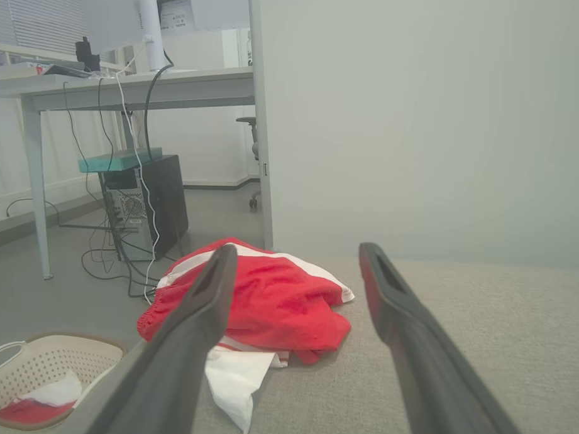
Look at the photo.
**Which of the black computer tower @ <152, 198> or the desk @ <152, 91> is the shorter distance from the camera? Tell me briefly.**
The nearer one is the desk.

**Is pixel <540, 375> or pixel <226, 58> the nearer one? Tell me briefly.**
Pixel <540, 375> is closest.

**Identify the one closer to the camera: pixel <210, 223> or pixel <361, 223>. Tell me briefly.**
I'd say pixel <361, 223>.

